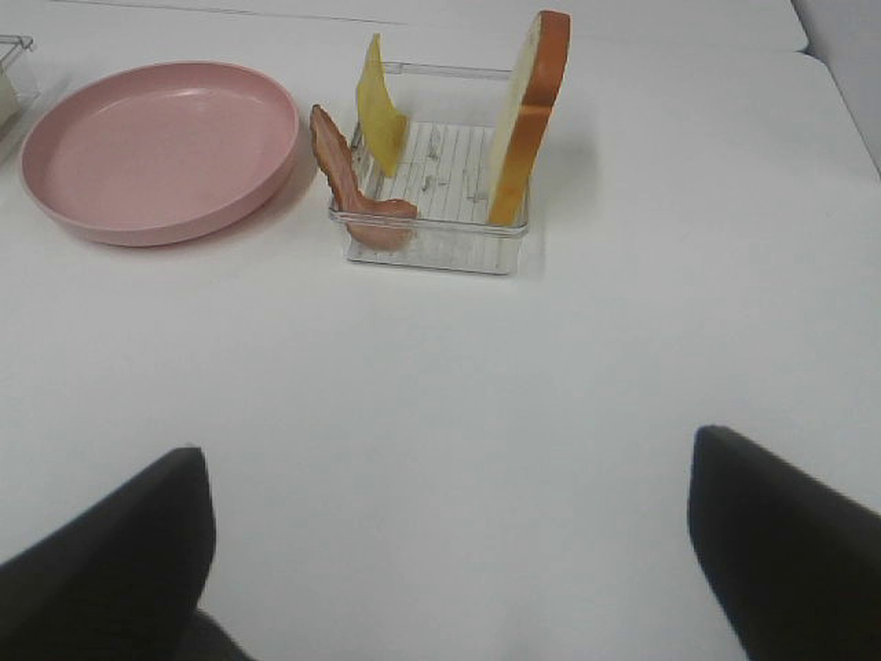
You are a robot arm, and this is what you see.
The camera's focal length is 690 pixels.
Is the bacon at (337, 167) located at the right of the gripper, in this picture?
No
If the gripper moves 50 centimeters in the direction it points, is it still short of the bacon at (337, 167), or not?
No
